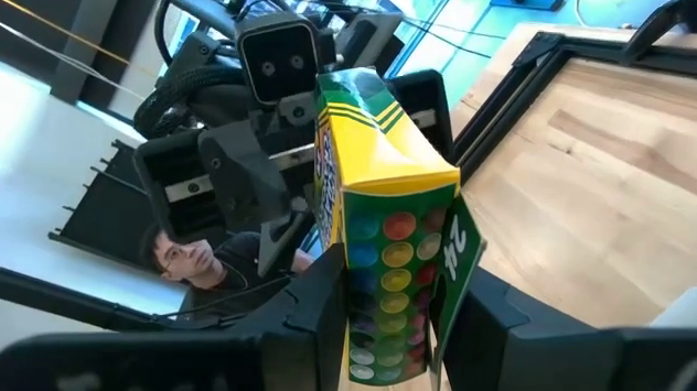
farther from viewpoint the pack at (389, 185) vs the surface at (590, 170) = surface at (590, 170)
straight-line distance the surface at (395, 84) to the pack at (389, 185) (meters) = 0.161
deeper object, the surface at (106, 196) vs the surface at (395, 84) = surface at (106, 196)
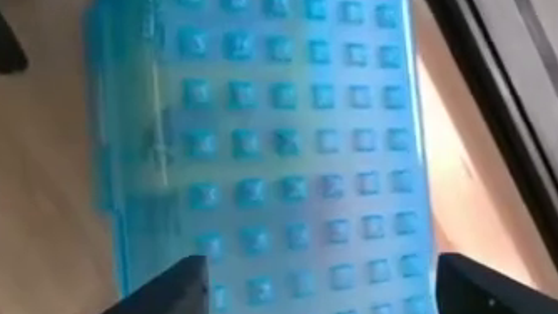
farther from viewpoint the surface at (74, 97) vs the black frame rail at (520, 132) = black frame rail at (520, 132)
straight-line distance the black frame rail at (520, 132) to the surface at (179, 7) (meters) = 0.263
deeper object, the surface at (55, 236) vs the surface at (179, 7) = surface at (55, 236)
